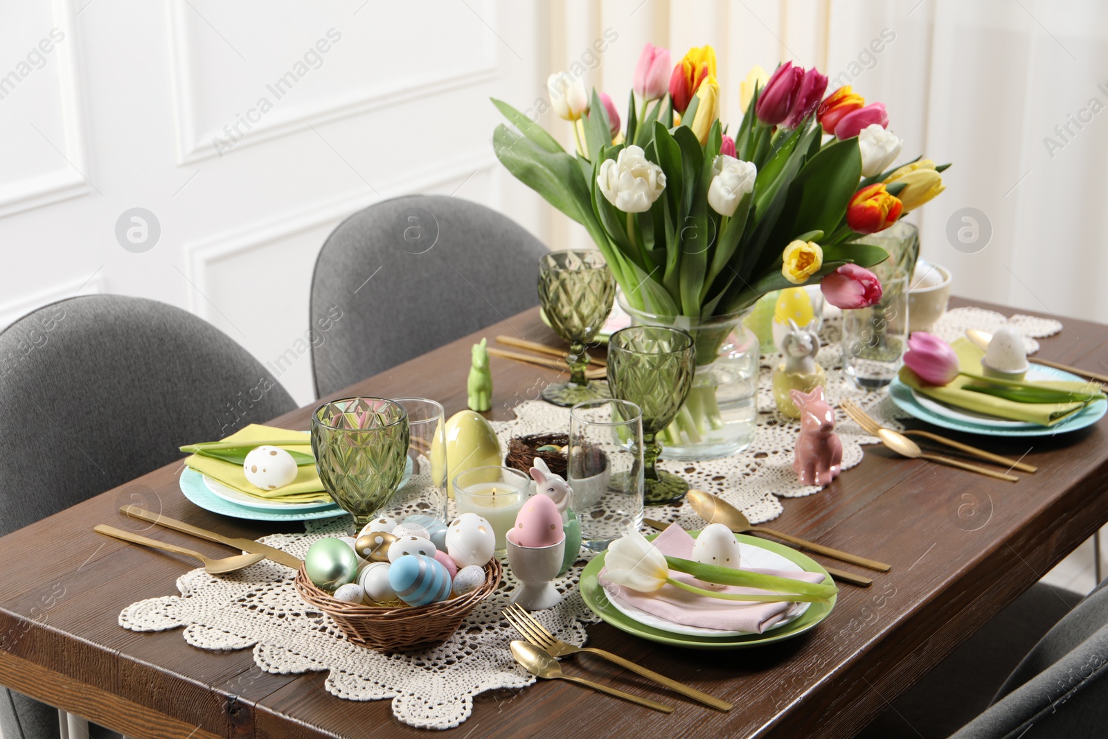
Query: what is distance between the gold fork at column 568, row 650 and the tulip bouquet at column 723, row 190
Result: 0.47 m.
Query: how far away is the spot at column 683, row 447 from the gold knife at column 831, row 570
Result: 0.31 m.
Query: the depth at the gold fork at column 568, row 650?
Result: 1.45 m.
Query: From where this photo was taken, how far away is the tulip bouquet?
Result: 1.66 m.
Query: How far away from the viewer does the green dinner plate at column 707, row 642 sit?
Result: 1.45 m.
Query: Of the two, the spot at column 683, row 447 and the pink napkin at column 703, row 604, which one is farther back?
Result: The spot at column 683, row 447.
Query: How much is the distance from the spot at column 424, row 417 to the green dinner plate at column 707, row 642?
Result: 0.38 m.
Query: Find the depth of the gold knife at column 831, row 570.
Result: 1.59 m.
